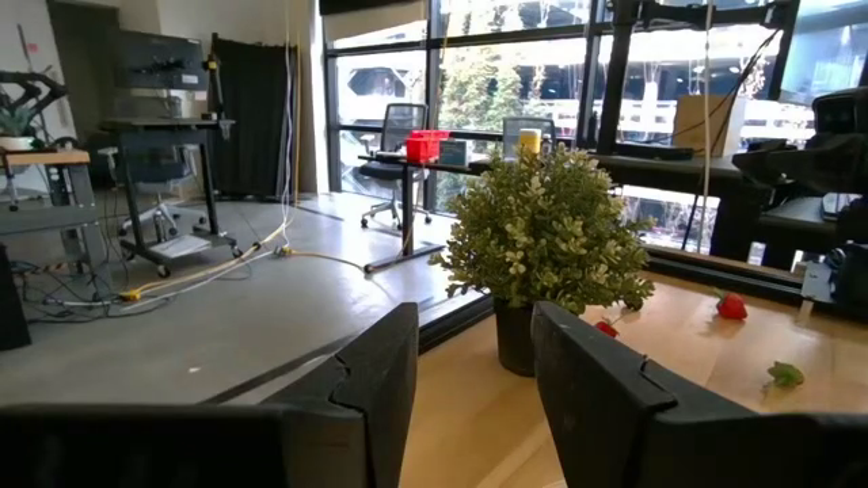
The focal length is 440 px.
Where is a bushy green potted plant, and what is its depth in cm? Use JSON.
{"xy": [543, 231], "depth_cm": 35.5}
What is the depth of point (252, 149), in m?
3.811
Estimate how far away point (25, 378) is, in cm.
177.5
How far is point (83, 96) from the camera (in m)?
3.060
